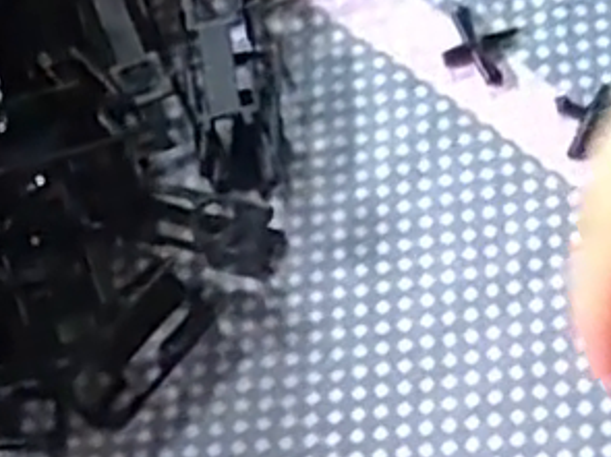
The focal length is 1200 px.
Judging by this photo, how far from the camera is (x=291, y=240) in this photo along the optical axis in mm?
291

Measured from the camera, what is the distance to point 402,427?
27.0cm

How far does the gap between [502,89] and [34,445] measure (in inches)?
5.60

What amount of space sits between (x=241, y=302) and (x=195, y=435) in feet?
0.109

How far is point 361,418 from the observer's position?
0.271m

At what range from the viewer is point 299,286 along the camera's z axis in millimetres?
286

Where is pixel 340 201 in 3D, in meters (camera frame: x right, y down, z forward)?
(0.009, -0.007, 0.295)

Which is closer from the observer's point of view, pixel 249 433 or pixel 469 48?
pixel 249 433

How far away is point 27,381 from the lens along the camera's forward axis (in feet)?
0.916

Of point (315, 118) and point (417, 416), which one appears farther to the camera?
point (315, 118)

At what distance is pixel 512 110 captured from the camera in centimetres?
30.0

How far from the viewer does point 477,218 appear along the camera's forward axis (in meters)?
0.290

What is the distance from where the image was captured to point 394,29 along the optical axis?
0.312 m

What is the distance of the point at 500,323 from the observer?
278 mm

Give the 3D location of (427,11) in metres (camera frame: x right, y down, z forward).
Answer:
(0.032, -0.056, 0.313)

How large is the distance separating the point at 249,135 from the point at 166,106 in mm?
22

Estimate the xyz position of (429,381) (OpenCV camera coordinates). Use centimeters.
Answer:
(2.9, 3.5, 27.4)

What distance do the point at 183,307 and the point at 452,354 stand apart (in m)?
0.064

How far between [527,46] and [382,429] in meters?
0.107

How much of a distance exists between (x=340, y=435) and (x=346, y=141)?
0.075 m
